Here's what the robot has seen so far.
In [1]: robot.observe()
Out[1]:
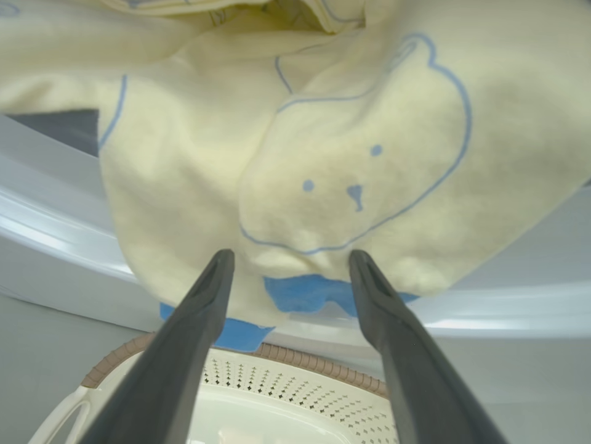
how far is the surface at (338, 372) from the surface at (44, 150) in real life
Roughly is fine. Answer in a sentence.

That's roughly 267 millimeters.

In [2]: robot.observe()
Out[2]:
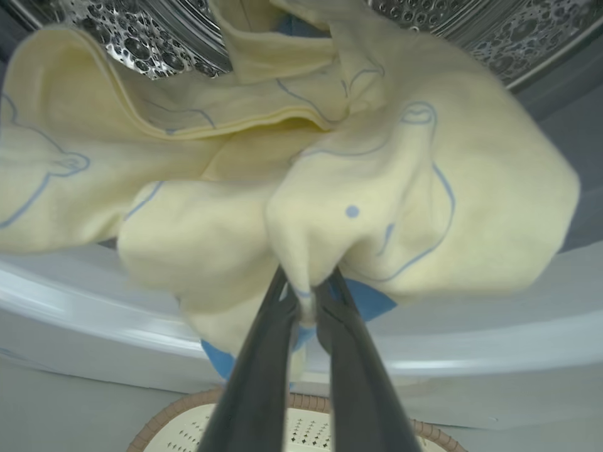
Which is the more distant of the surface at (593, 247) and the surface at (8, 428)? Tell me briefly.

Looks like the surface at (8, 428).

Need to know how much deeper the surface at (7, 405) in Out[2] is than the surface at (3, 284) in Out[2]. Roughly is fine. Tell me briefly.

Approximately 180 millimeters.

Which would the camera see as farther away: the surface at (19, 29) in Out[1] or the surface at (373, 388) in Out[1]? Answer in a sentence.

The more distant is the surface at (373, 388) in Out[1].

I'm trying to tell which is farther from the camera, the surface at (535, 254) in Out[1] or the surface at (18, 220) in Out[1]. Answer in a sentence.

That would be the surface at (18, 220) in Out[1].

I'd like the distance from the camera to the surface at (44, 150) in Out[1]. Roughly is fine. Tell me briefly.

Roughly 127 millimeters from the viewpoint.

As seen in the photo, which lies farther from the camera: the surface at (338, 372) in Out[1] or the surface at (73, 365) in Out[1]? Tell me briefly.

The surface at (73, 365) in Out[1].

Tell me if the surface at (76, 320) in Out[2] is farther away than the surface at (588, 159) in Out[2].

yep

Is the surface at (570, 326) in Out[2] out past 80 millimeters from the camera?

yep

